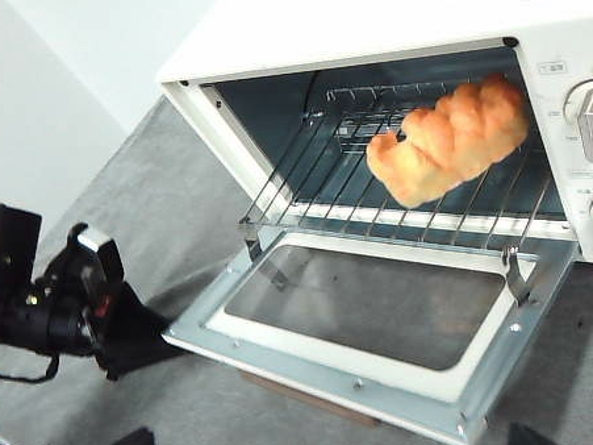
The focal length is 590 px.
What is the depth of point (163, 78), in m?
0.457
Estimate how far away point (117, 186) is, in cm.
86.7
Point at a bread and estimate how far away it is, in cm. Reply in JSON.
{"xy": [475, 125], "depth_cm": 35.8}
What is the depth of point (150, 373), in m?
0.581
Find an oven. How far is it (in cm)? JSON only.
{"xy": [376, 307], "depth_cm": 49.0}
